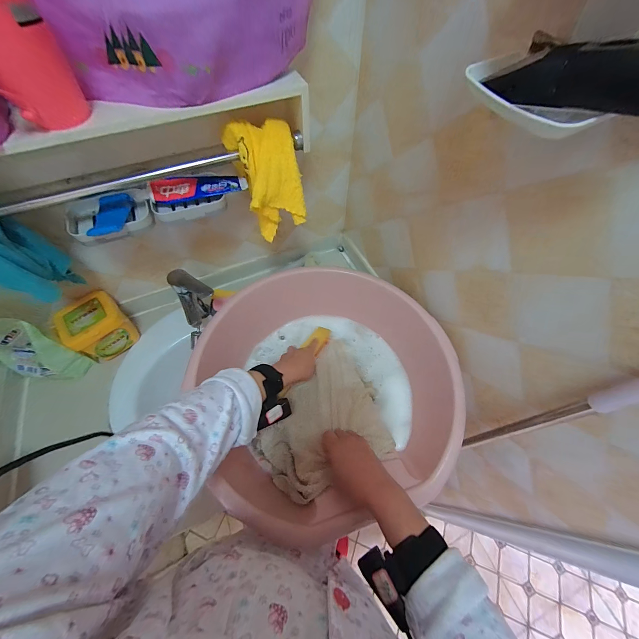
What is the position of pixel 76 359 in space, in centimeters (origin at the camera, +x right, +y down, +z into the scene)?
(-56.3, 9.1, 63.6)

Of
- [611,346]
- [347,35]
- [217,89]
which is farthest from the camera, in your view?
[347,35]

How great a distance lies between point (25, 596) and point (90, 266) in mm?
651

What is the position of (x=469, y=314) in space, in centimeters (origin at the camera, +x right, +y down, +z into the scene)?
(25.7, -0.8, 47.0)

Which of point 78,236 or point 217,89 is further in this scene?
point 78,236

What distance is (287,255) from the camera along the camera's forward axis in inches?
32.69

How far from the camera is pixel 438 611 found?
25.6 centimetres

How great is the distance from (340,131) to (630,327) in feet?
1.88

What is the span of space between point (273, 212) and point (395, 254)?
0.30m

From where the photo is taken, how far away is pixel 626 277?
26.2cm

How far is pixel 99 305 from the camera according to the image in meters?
0.63

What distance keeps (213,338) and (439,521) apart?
1194 millimetres

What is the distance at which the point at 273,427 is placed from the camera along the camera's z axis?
1.784 feet

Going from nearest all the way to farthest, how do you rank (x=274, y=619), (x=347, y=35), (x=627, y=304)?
1. (x=274, y=619)
2. (x=627, y=304)
3. (x=347, y=35)

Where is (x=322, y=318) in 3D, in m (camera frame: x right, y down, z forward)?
(0.006, -0.001, 0.663)

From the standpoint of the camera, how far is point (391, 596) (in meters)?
0.30

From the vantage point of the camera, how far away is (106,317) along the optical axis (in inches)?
23.75

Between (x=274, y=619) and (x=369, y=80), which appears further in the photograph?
(x=369, y=80)

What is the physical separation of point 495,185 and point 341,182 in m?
0.43

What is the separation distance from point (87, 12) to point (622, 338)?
0.69 meters

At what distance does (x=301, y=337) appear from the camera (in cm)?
65.5

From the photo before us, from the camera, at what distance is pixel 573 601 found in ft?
3.29

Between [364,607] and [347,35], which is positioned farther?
[347,35]
